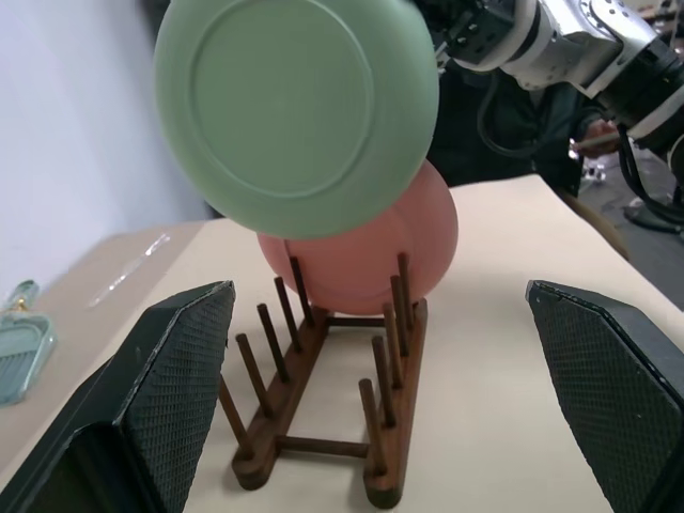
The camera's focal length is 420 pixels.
Need depth of point x=573, y=328 from the camera. I need it in centimeters.

roughly 8.3cm

camera distance: point x=22, y=390 less than point x=362, y=483?

no

Report the point-to-point distance between point x=159, y=339 and point x=573, y=328. I need it in centimeters.

roughly 7.7cm

please estimate depth for point x=641, y=114
I need it in centimeters.

roughly 30.9cm

Determine the distance from point x=654, y=76 to point x=22, y=390. I need it in centimeters.

roughly 61.3cm

please estimate depth for point x=159, y=339
I need it in centimeters.

roughly 6.8cm

Tell me if point x=338, y=492 is nearer to the camera than 60cm.

yes

How far is point x=654, y=76 from where the picture was taken in centimeters?

roughly 29.5cm

